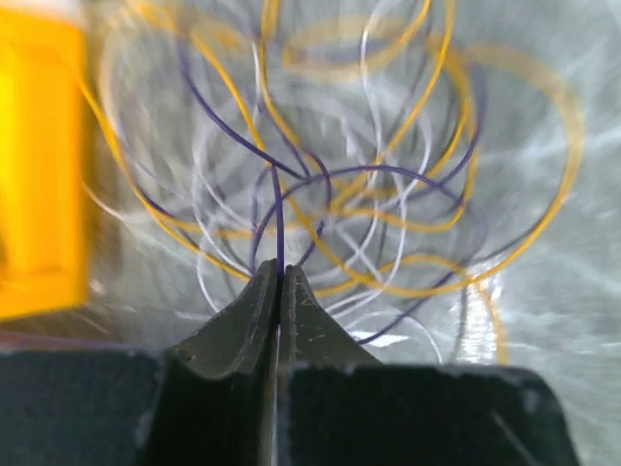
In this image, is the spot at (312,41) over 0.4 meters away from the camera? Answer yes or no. no
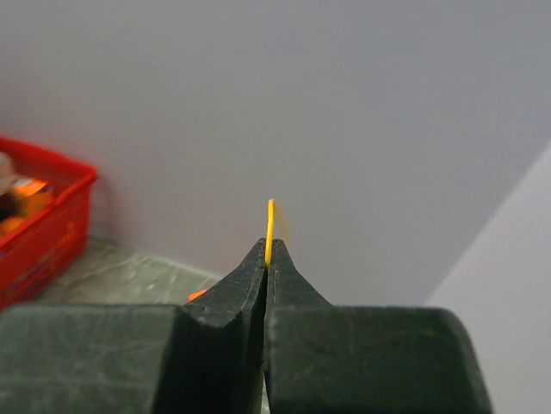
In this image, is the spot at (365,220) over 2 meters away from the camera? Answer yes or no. no
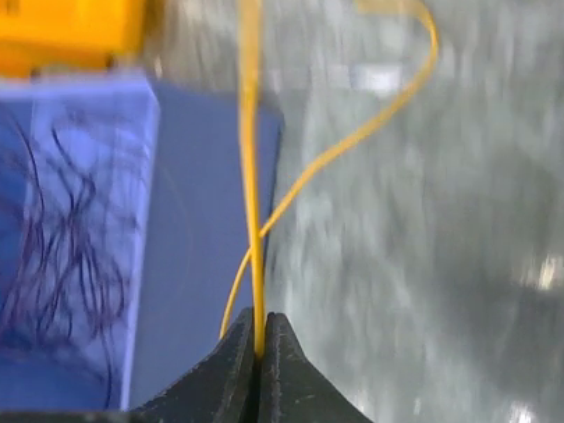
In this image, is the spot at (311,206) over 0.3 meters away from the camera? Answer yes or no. no
